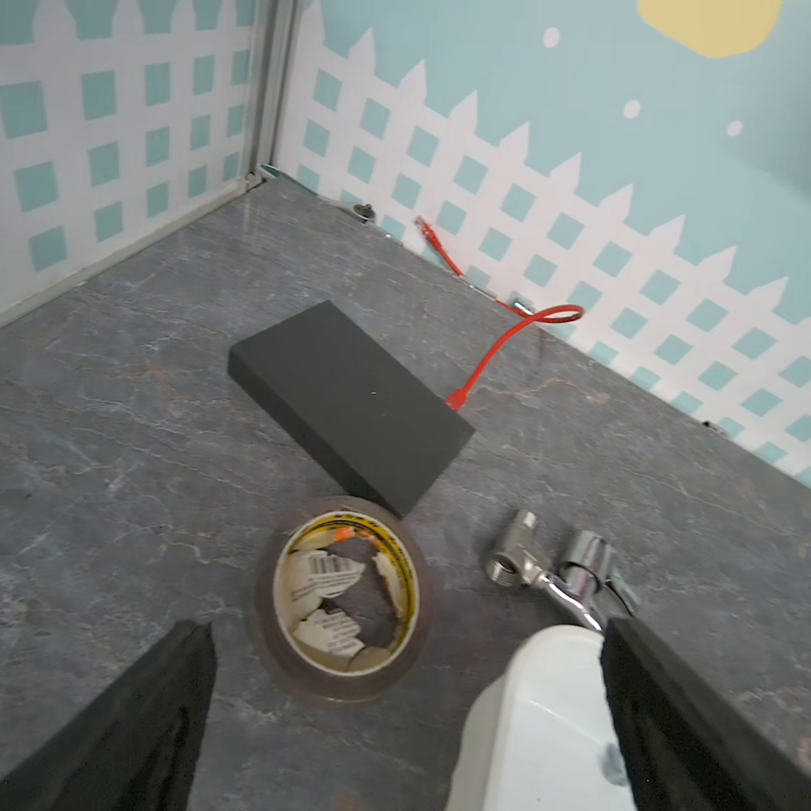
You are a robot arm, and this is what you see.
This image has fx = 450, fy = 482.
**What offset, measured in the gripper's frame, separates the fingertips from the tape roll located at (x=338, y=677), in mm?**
left: 30 mm, down: 121 mm, forward: 72 mm

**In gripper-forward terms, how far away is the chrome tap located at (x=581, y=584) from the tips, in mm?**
around 149 mm

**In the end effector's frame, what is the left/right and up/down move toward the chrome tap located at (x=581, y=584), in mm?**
right: 118 mm, down: 149 mm

